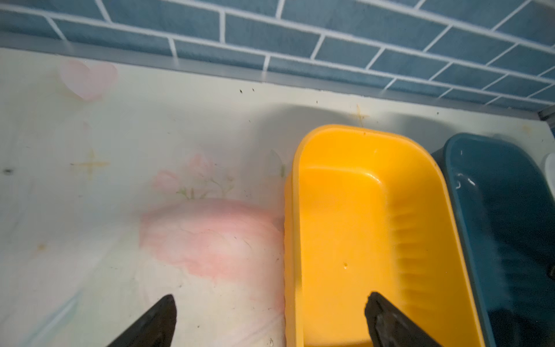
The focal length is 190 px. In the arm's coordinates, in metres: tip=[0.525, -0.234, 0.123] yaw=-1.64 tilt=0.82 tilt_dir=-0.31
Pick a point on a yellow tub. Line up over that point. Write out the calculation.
Yellow tub: at (373, 236)
Going straight down, the gripper lands at: (241, 279)
Gap right in the image ~ 0.159 m
Gap up in the image ~ 0.040 m
Image right, in the arm's axes = (cos(yaw), sin(yaw)) = (cos(-1.64), sin(-1.64)) = (-0.069, -0.998)
Image up, in the arm's axes = (-sin(yaw), cos(yaw)) = (0.998, -0.069)
Move = gap right * image right + gap up * image up = 0.159 * (-0.069, -0.998) + 0.040 * (0.998, -0.069) = (0.029, -0.161) m
New position = tip + move = (0.525, -0.234) + (0.029, -0.161) = (0.554, -0.395) m
Length of the move = sqrt(0.029**2 + (-0.161)**2) = 0.164 m
Lined up before the move (within 0.02 m)? 0.164 >= 0.02, so no
